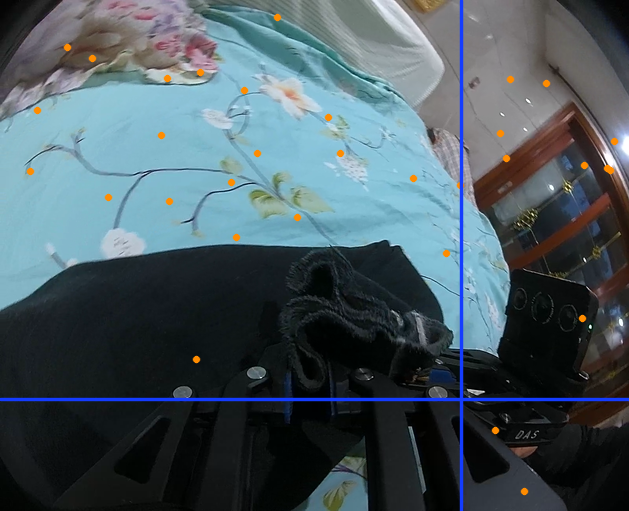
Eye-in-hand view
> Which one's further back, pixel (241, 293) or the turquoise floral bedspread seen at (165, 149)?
The turquoise floral bedspread seen at (165, 149)
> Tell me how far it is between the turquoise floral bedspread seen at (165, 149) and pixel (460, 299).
385 mm
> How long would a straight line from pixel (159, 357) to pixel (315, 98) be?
412 mm
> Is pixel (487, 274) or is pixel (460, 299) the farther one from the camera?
Pixel (487, 274)
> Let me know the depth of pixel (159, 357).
85 mm
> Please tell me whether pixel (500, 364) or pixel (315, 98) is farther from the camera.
Pixel (315, 98)
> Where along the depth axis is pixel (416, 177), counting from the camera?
410 mm
